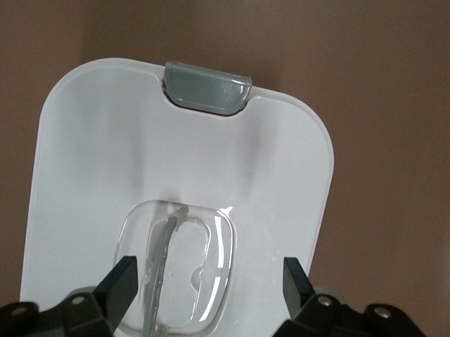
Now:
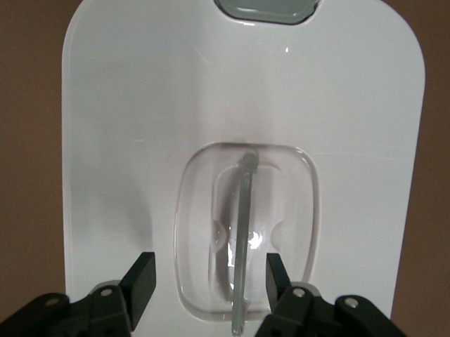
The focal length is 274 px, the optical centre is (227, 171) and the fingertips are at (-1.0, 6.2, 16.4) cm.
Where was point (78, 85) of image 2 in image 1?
[49, 143]
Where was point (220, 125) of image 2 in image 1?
[159, 187]
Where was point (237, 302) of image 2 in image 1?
[161, 325]
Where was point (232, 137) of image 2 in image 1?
[167, 197]
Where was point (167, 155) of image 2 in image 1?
[114, 205]
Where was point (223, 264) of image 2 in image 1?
[150, 294]
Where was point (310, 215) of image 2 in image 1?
[226, 264]
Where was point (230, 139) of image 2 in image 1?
[166, 198]
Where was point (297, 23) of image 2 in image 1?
[229, 115]
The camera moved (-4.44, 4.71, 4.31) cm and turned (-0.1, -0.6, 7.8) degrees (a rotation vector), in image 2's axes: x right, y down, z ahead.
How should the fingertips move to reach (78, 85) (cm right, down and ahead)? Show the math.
Match in image 1: (49, 143)
Lens distortion: small
With the camera's turn undone = (49, 143) rotated by (0.1, 0.6, -7.8) degrees = (51, 167)
Parallax in y = 167 - 85 = 82 px
Pixels from centre = 167 - 171 = -4 px
Depth = (focal length * move down - pixels from centre * move ahead) / parallax = (274 * 4.71 - (-4) * 4.31) / 82 = (1290.54 - (-17.24)) / 82 = 1307.78 / 82 = 15.9 cm
Right of the camera = (x - centre x) * depth / focal length = (78 - 227) * 15.9 / 274 = -8.6 cm
Down from the camera = (y - centre y) * depth / focal length = (85 - 171) * 15.9 / 274 = -5.0 cm
Offset = (right, down, depth) - fingertips = (-8.6, -5.0, 15.9) - (-1.0, 6.2, 16.4) = (-7.6, -11.2, -0.5) cm
Between the fingers? no
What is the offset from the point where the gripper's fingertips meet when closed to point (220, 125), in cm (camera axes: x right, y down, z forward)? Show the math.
Match in image 1: (159, 187)
Lens distortion: small
With the camera's turn undone = (159, 187) rotated by (0.1, 0.6, -7.8) degrees = (165, 195)
Parallax in y = 195 - 125 = 70 px
Pixels from centre = 195 - 171 = 24 px
Depth = (focal length * move down - pixels from centre * move ahead) / parallax = (274 * 4.71 - 24 * 4.31) / 70 = (1290.54 - 103.44) / 70 = 1187.1 / 70 = 17.0 cm
Right of the camera = (x - centre x) * depth / focal length = (220 - 227) * 17.0 / 274 = -0.4 cm
Down from the camera = (y - centre y) * depth / focal length = (125 - 171) * 17.0 / 274 = -2.9 cm
Offset = (right, down, depth) - fingertips = (-0.4, -2.9, 17.0) - (-1.0, 6.2, 16.4) = (0.6, -9.1, 0.6) cm
Between the fingers? no
